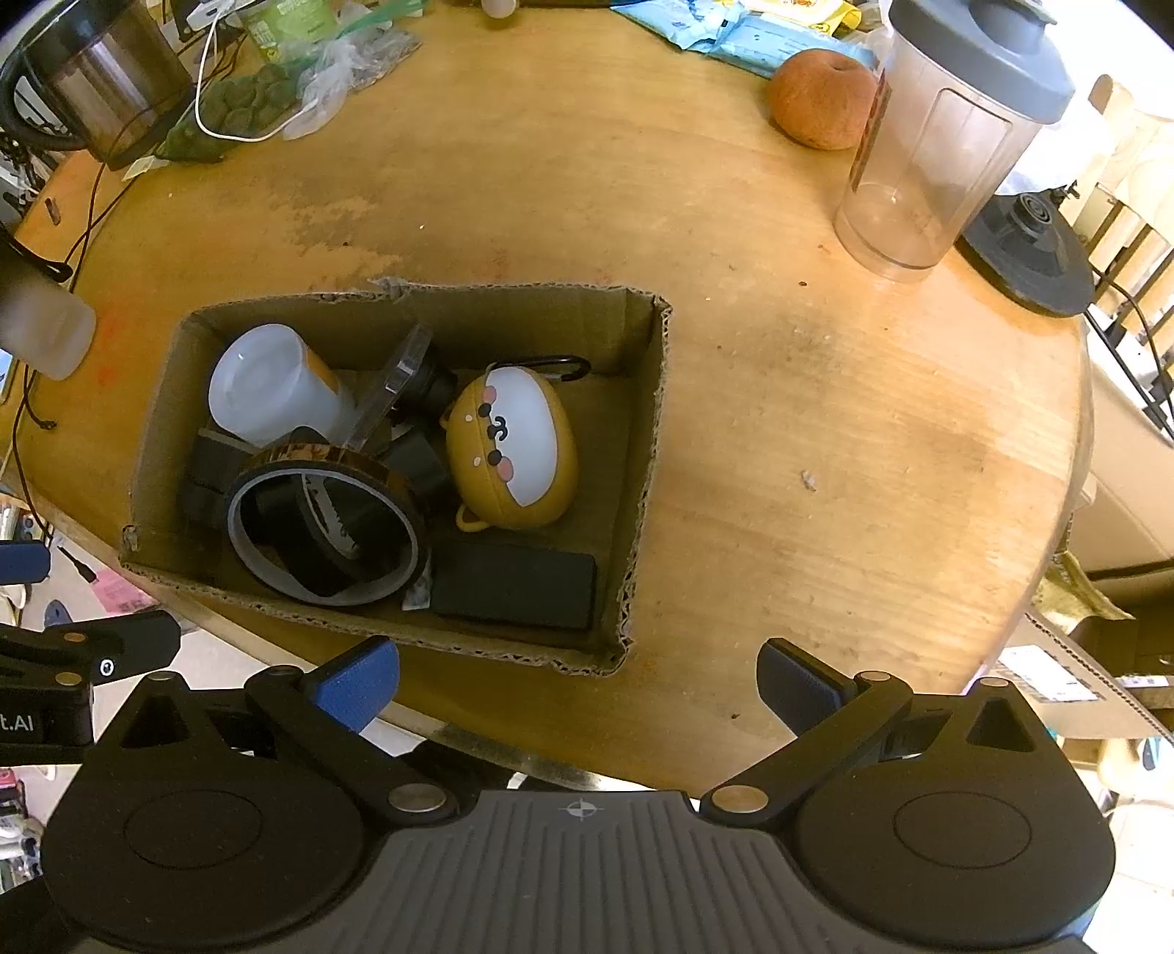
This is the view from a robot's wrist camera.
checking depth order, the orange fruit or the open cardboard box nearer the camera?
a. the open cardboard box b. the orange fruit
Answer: a. the open cardboard box
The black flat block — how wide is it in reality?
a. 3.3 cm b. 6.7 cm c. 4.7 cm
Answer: a. 3.3 cm
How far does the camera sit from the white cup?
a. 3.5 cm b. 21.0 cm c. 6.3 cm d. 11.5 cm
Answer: b. 21.0 cm
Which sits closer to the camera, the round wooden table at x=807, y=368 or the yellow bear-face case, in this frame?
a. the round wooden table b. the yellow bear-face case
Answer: b. the yellow bear-face case
